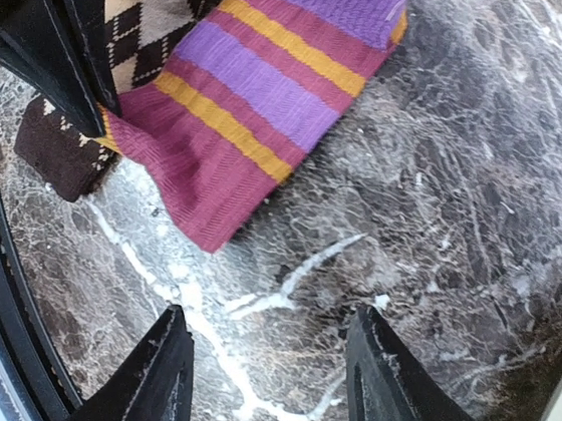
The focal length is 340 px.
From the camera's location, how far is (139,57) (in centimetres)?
15.6

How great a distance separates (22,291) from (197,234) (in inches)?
5.20

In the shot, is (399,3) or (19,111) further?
(19,111)

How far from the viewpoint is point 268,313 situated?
0.497ft

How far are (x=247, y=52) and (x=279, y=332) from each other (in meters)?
0.129

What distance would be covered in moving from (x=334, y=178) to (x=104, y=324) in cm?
13.8

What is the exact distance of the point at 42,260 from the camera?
162 millimetres

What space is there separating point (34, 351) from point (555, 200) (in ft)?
1.015

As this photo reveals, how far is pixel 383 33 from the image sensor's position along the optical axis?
0.439ft

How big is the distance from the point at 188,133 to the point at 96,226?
0.234ft

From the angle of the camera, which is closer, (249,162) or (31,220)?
(249,162)

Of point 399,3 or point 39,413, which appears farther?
point 39,413

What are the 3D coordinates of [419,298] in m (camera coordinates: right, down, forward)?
(0.064, 0.040, 0.146)

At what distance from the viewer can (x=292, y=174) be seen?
0.501 feet

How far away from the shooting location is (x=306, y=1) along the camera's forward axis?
141mm

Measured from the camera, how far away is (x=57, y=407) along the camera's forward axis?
158 millimetres

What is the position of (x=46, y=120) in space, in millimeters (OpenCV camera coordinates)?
(-133, -51, 160)

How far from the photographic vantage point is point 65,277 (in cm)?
16.1

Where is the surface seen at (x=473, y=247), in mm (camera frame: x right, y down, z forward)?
(91, 17, 145)

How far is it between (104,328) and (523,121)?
0.244 metres

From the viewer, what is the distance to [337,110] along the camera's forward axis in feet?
0.464
